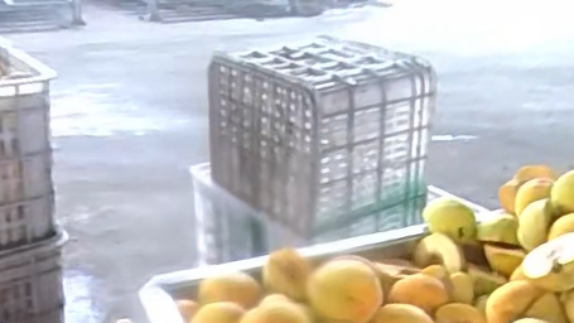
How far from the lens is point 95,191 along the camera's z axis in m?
2.12

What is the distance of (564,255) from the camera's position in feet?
2.16

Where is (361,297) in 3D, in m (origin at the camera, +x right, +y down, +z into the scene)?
(0.067, 0.122, 0.641)

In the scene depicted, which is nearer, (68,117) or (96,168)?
(96,168)

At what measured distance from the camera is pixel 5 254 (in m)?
1.13

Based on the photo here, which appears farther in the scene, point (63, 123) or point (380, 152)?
point (63, 123)

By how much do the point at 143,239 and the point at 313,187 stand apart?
2.265 ft

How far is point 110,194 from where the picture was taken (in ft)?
6.86

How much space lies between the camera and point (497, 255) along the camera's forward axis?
756mm

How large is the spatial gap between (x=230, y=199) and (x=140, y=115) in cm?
155.6

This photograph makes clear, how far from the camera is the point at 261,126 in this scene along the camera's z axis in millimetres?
1307

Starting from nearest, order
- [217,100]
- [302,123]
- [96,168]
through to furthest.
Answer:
[302,123], [217,100], [96,168]

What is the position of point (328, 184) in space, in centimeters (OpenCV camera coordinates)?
(7.4, 4.1, 124.2)

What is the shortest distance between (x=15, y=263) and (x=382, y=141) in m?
0.65

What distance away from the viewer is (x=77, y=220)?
1961 millimetres

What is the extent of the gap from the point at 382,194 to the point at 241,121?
30.7 cm

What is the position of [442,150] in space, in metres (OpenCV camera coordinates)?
(0.585, -0.040, 2.634)

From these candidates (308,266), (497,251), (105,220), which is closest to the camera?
(308,266)

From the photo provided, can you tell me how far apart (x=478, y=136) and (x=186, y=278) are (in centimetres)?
220.6

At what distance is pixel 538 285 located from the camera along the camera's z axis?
64.7cm

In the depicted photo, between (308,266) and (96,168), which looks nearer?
(308,266)

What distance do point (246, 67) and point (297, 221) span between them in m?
0.30

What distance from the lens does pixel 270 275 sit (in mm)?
684
